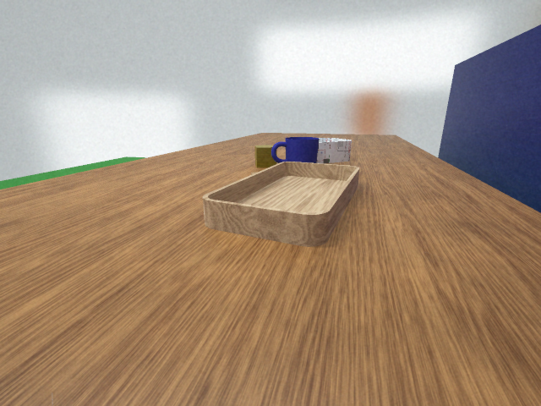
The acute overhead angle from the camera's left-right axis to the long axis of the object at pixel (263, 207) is 66 degrees.
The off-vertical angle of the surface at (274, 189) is 90 degrees.
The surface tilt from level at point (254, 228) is 90 degrees.
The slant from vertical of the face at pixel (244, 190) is 0 degrees.
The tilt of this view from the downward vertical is 72 degrees.
